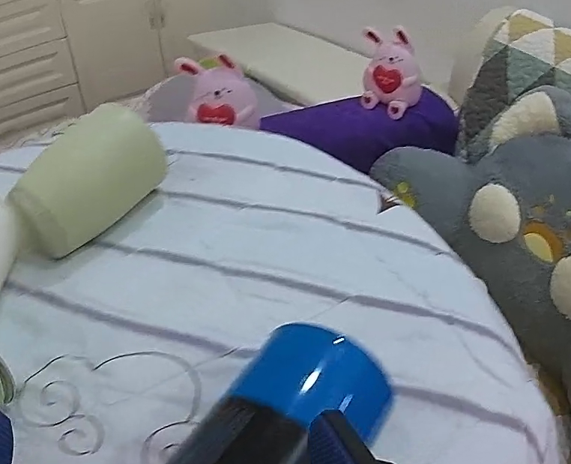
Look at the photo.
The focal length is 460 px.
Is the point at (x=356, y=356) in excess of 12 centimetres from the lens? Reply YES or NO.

YES

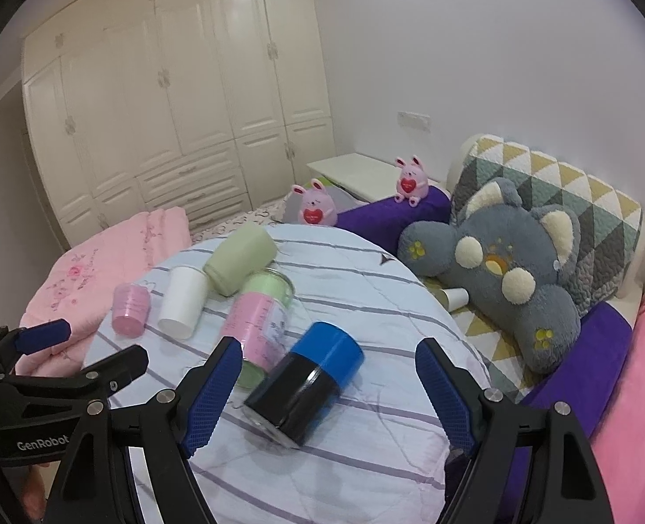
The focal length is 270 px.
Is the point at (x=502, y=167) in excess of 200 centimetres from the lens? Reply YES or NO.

NO

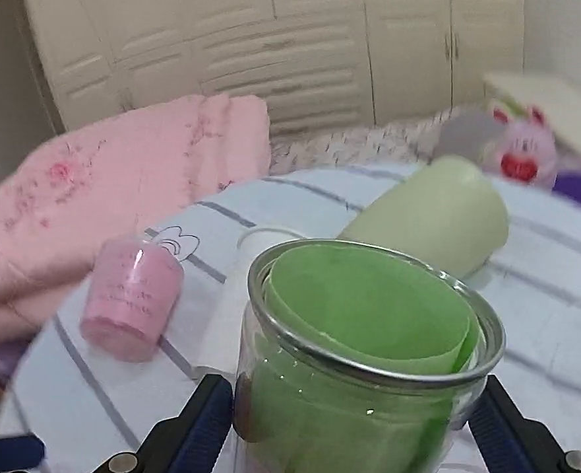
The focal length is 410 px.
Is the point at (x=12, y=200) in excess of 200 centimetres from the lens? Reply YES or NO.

NO

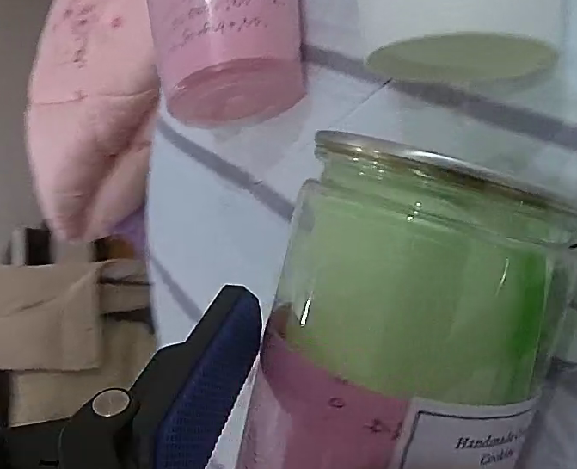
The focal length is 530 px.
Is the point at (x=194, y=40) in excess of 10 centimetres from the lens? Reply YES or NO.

YES

